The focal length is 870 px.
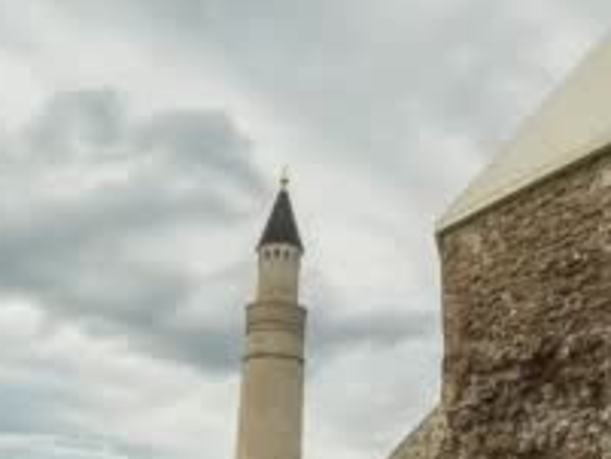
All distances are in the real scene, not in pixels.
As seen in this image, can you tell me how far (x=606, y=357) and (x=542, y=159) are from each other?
3175mm

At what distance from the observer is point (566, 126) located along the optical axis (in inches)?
478

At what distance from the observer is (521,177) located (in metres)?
11.8

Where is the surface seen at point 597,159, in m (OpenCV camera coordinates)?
(3.74, -0.88, 10.78)

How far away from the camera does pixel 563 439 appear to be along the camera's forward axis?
10004 mm

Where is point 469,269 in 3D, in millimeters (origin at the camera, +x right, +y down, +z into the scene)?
(2450, 591, 12526)

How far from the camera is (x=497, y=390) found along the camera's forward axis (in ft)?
36.9

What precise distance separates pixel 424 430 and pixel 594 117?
16.3 feet

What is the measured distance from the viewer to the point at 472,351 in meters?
12.0

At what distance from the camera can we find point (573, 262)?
10.7 metres

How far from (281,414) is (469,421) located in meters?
26.8

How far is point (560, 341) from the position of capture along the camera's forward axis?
34.6 ft

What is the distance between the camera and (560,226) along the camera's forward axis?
1107 cm

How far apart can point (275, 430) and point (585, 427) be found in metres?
28.7

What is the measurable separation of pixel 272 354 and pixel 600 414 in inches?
1145

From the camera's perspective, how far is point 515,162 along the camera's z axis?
12.7 meters

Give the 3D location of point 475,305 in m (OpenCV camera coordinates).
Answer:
(2.48, 1.10, 12.19)
